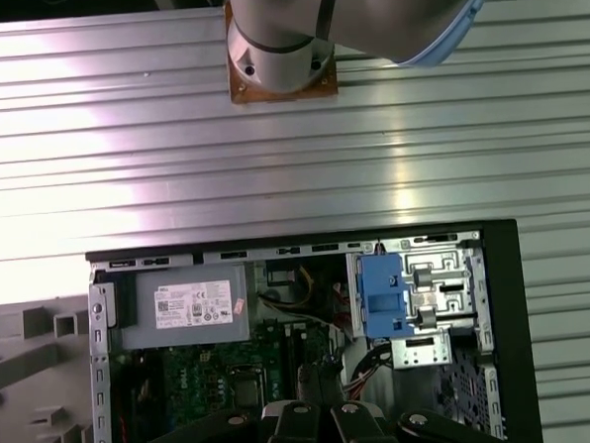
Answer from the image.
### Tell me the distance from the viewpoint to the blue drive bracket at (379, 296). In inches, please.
15.6

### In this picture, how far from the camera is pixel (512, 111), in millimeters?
592

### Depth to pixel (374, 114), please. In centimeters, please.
58.9

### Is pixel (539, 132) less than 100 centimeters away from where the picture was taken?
Yes

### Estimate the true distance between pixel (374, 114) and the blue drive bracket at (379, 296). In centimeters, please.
30.6

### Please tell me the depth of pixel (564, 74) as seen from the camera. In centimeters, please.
59.8

